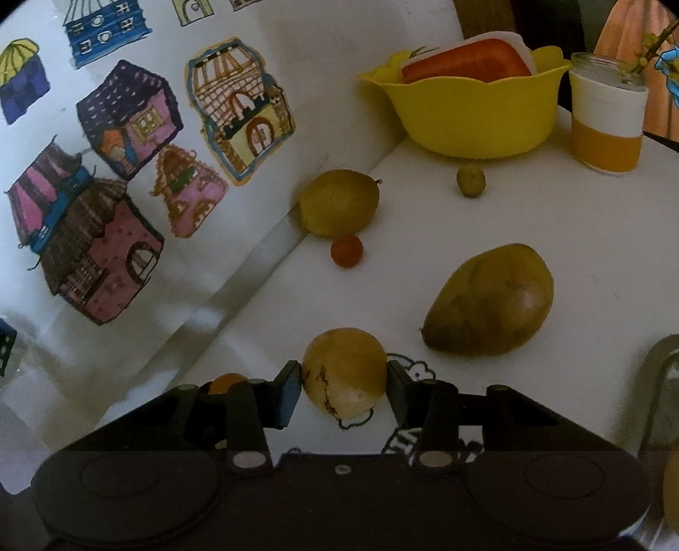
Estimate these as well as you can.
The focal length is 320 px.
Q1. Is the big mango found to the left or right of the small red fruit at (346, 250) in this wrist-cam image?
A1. right

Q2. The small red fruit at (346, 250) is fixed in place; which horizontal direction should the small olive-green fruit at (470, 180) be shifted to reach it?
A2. left

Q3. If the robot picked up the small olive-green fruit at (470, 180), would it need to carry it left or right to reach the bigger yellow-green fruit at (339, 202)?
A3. left

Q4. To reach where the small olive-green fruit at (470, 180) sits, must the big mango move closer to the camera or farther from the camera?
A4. farther

